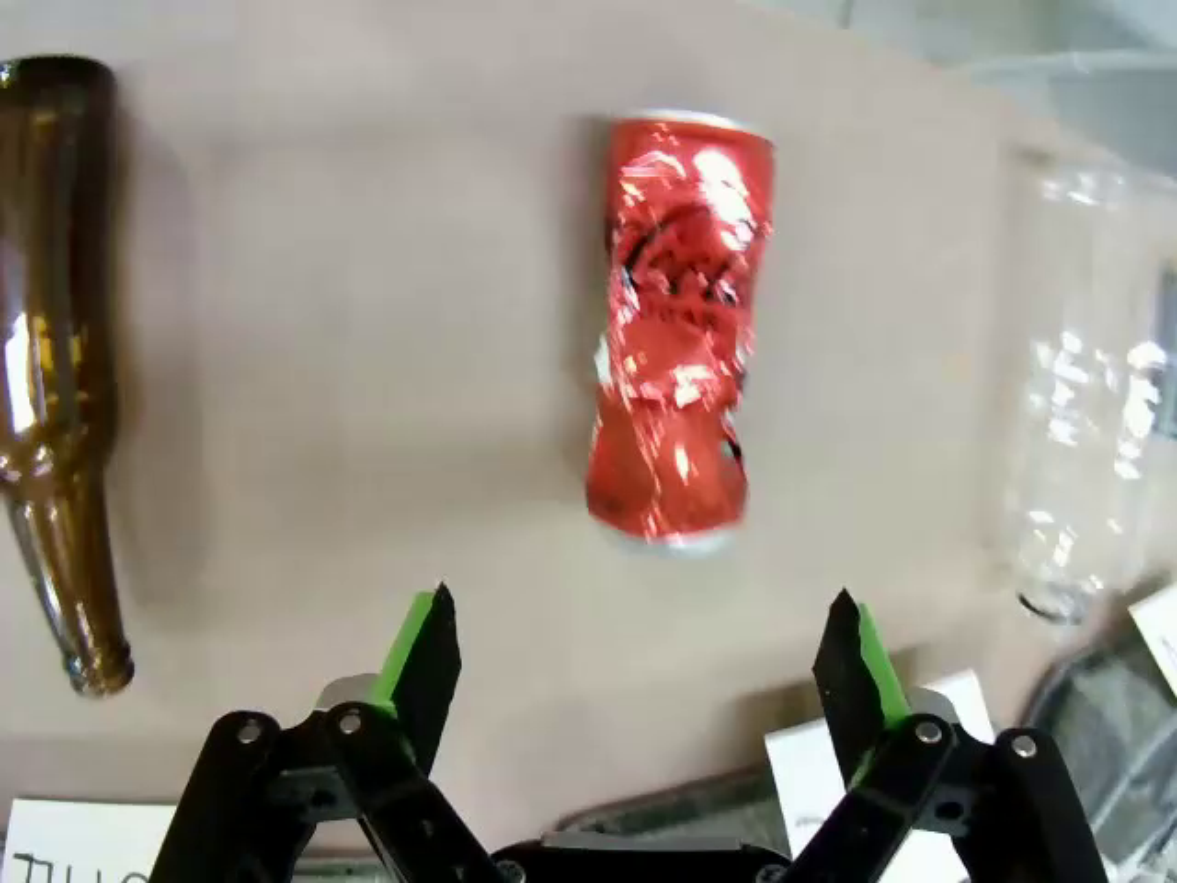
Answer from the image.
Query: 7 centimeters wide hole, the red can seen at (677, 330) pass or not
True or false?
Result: True
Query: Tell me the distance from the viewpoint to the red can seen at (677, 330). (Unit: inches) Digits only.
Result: 7
